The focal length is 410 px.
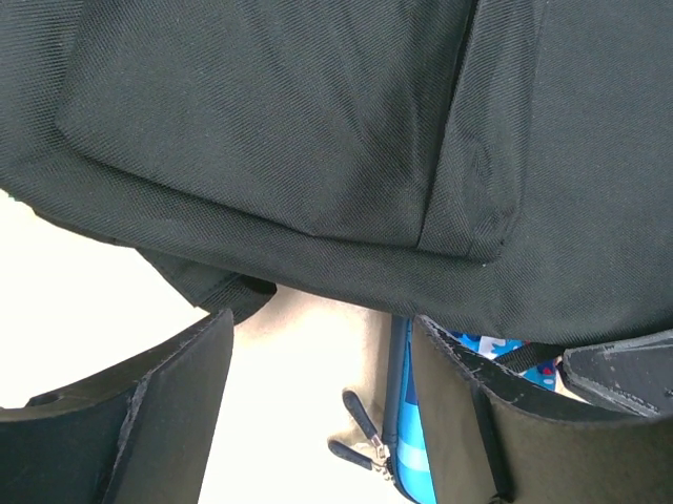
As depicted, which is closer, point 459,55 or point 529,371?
point 459,55

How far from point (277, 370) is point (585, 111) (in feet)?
0.70

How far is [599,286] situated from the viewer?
18.3 cm

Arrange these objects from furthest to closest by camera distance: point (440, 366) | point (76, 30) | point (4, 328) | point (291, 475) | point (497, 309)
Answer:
1. point (291, 475)
2. point (4, 328)
3. point (497, 309)
4. point (76, 30)
5. point (440, 366)

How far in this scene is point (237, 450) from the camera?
244 millimetres

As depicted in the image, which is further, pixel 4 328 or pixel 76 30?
pixel 4 328

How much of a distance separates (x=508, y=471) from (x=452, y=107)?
0.419 ft

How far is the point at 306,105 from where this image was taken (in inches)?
6.00

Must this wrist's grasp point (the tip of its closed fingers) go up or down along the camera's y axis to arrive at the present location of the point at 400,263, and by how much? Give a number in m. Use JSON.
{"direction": "up", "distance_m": 0.021}

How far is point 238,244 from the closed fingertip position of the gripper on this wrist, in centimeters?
4.4

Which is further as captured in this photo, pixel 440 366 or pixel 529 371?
pixel 529 371

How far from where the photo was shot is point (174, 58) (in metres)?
0.14

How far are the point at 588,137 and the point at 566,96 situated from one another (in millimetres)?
22

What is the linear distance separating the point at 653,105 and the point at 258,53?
190 millimetres

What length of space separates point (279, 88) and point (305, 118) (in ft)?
0.05

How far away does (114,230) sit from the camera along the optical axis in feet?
0.50

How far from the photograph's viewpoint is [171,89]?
143 millimetres

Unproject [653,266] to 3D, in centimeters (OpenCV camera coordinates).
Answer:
(14.3, 0.5, 18.7)

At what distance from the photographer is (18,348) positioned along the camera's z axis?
0.22 metres

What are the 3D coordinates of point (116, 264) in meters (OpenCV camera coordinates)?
(-0.125, 0.005, 0.224)

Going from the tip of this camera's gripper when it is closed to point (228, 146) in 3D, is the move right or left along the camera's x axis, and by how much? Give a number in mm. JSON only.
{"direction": "left", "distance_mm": 33}

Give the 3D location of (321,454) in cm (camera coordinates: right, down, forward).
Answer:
(-1.4, 12.4, 25.4)

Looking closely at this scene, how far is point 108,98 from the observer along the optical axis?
0.14 m

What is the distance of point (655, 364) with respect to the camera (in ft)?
0.53

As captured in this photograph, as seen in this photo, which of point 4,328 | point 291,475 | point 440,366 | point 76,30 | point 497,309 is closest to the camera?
point 440,366

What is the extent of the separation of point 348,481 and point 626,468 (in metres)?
0.25

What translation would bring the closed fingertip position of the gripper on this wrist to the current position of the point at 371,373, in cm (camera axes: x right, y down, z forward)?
(2.6, 4.9, 10.8)
